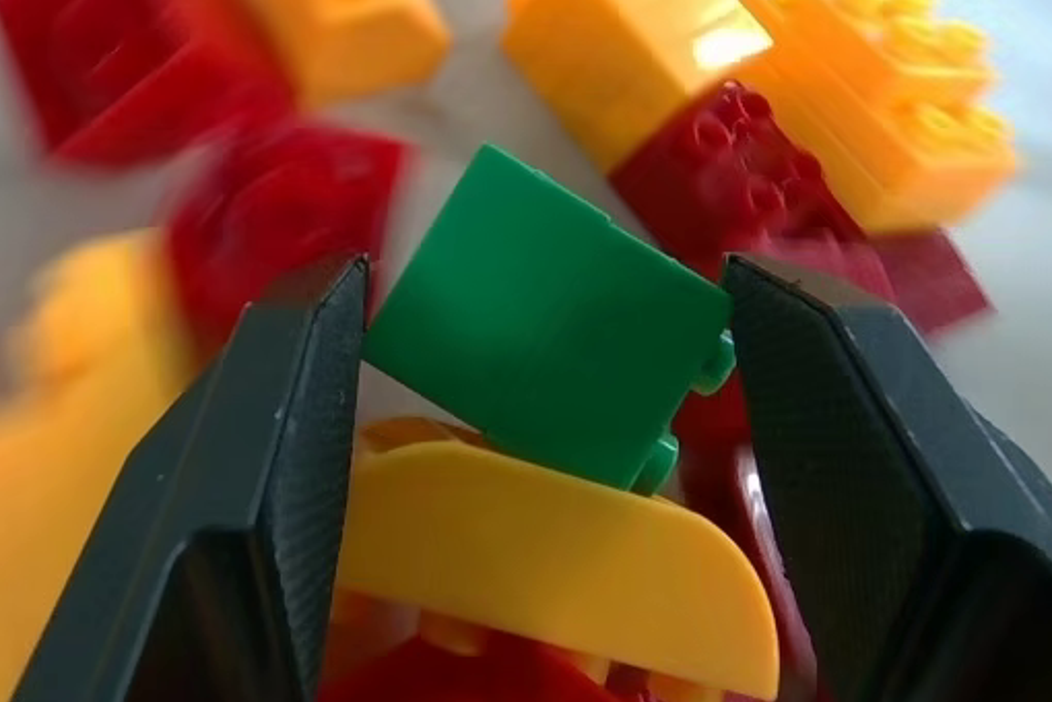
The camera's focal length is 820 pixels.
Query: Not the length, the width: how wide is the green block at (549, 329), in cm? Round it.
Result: 4 cm.
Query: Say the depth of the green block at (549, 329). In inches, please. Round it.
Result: 4 in.
